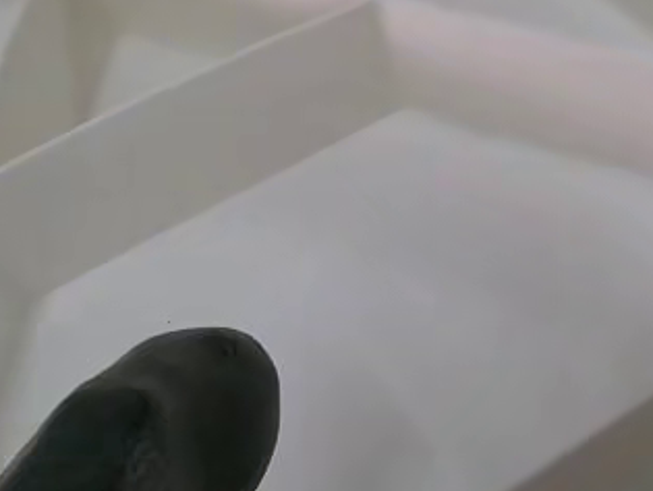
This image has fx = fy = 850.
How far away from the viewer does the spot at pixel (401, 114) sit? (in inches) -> 8.6 in.
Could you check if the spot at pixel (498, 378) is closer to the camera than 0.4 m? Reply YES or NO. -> YES.
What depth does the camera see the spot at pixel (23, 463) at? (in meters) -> 0.069 m.
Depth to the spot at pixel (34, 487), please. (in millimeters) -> 65 mm.
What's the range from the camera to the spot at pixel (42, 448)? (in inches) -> 2.7 in.
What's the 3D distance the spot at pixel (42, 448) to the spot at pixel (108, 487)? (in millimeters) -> 8 mm.
